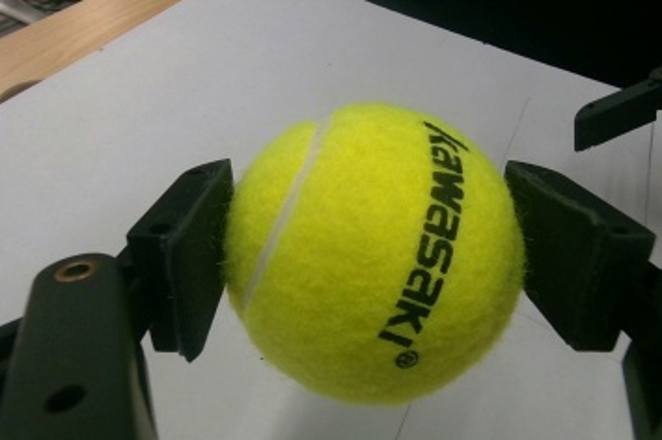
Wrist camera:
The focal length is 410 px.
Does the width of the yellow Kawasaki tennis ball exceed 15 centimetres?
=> No.
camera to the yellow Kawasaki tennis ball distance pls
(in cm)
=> 7.5 centimetres.
